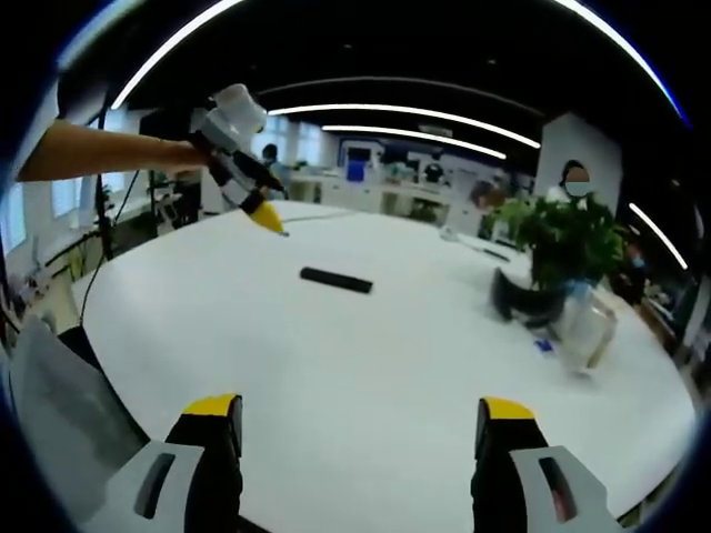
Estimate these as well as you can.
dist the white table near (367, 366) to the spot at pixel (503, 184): 163in
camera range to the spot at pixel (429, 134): 138in
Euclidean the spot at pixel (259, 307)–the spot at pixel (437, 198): 100in
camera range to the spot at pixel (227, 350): 11in
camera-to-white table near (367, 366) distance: 12in
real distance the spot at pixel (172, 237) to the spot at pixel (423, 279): 34in
